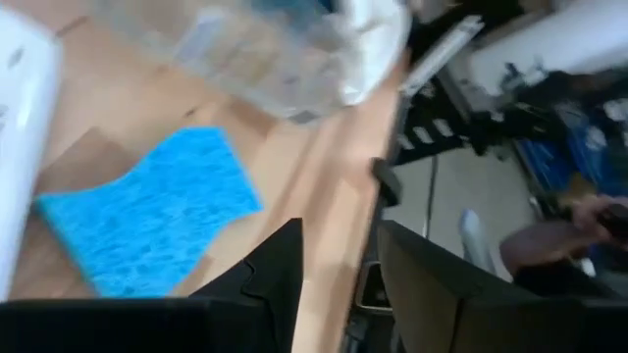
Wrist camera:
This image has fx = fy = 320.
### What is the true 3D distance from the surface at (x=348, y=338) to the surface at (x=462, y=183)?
309.0 cm

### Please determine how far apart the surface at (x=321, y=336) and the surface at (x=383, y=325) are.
5.0 cm

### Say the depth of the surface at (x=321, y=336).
24.7 cm

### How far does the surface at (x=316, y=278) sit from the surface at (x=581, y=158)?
489.8 cm

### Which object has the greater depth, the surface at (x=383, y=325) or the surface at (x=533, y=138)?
The surface at (x=533, y=138)

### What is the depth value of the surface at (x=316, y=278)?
25.9 cm

